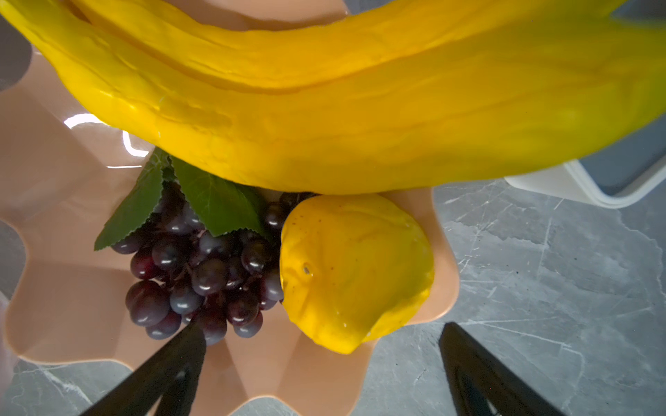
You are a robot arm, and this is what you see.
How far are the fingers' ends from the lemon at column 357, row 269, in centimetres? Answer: My estimate: 2.9 cm.
